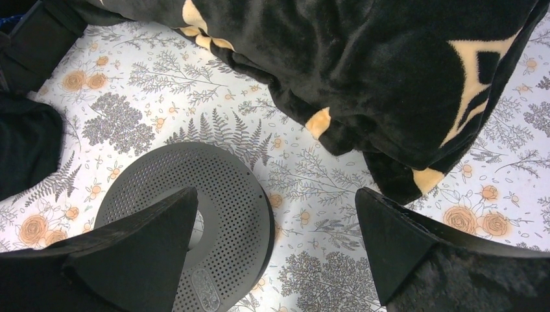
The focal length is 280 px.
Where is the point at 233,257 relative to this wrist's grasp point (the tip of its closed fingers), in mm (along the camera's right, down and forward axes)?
(-46, 84, 142)

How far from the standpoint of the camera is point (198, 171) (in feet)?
1.06

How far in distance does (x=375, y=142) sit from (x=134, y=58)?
1.329ft

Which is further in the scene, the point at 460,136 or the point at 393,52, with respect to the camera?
the point at 460,136

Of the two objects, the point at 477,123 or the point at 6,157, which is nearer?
the point at 477,123

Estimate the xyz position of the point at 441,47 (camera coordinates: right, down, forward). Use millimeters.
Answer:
(145, -98, 245)

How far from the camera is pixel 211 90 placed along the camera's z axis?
433mm

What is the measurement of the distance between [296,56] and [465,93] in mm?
180

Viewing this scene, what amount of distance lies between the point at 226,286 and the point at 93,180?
266 mm

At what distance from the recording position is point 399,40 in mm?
255

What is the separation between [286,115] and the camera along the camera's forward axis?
409mm

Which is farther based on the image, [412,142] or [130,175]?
[130,175]

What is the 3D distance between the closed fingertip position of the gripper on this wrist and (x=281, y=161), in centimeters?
23.9

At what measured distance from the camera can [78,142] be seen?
425 mm

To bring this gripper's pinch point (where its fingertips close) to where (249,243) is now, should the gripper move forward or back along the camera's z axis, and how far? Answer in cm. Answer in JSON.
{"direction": "forward", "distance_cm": 14.6}

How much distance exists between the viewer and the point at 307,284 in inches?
13.35

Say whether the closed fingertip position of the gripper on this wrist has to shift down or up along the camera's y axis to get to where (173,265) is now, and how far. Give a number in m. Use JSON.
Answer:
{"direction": "down", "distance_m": 0.026}

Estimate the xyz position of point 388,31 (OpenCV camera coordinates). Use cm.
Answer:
(10.2, -11.7, 25.6)

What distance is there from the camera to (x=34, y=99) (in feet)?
1.49

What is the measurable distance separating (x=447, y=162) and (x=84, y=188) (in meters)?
0.50

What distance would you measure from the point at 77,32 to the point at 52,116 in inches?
6.28

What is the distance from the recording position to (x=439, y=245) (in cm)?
7.4

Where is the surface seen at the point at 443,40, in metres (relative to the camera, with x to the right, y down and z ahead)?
(0.146, -0.104, 0.243)

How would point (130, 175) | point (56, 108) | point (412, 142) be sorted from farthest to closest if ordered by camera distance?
point (56, 108) → point (130, 175) → point (412, 142)

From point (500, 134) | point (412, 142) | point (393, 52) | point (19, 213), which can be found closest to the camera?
point (393, 52)

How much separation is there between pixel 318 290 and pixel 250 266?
0.10m

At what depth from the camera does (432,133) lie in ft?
0.94
